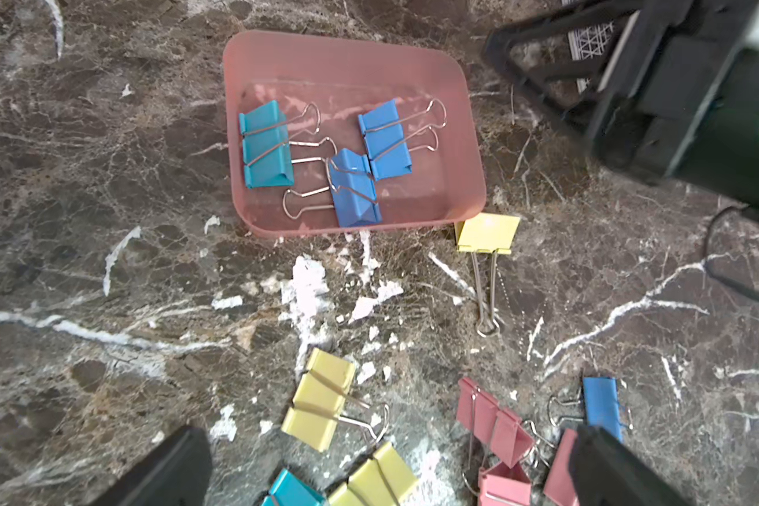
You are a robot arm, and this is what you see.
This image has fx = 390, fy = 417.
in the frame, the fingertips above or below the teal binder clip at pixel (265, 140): below
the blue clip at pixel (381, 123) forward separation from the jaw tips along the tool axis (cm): 24.5
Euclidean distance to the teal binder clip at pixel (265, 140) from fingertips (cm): 22.4
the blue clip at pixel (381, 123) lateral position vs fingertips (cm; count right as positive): -0.7
